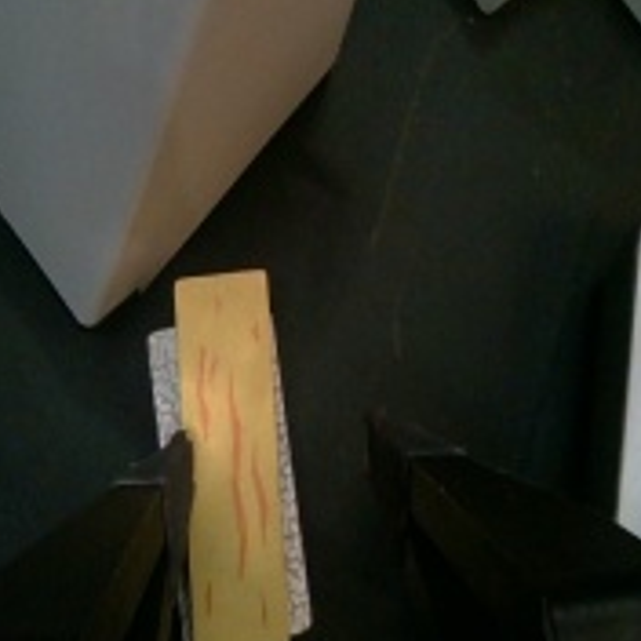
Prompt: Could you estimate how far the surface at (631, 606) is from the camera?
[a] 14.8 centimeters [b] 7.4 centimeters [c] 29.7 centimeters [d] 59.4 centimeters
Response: b

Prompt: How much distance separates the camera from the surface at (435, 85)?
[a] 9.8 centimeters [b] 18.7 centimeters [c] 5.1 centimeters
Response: b

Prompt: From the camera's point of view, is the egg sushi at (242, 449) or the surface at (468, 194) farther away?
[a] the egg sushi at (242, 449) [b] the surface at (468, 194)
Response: b

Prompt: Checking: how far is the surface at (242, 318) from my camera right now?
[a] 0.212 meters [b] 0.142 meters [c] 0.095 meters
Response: b

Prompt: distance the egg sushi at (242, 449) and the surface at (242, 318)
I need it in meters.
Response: 0.024 meters.

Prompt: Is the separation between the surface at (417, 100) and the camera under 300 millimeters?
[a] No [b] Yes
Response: b

